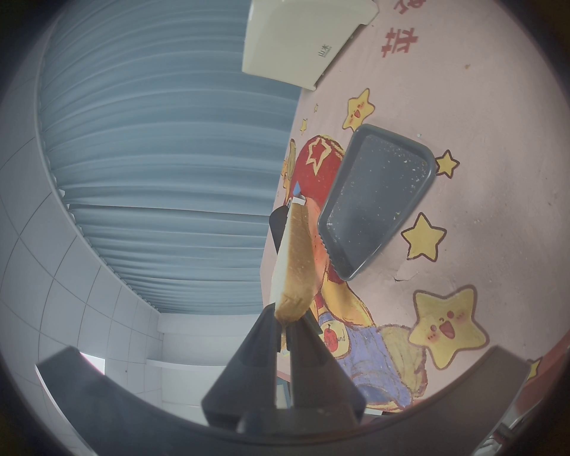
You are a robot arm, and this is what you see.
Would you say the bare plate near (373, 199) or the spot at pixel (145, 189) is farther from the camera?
spot at pixel (145, 189)

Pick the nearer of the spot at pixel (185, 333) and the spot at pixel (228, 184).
spot at pixel (228, 184)

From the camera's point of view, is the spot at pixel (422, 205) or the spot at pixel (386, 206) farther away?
spot at pixel (386, 206)

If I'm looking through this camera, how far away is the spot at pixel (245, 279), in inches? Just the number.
79.5

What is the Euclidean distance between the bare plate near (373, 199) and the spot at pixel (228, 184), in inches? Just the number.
40.9

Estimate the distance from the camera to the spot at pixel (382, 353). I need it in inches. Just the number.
4.3

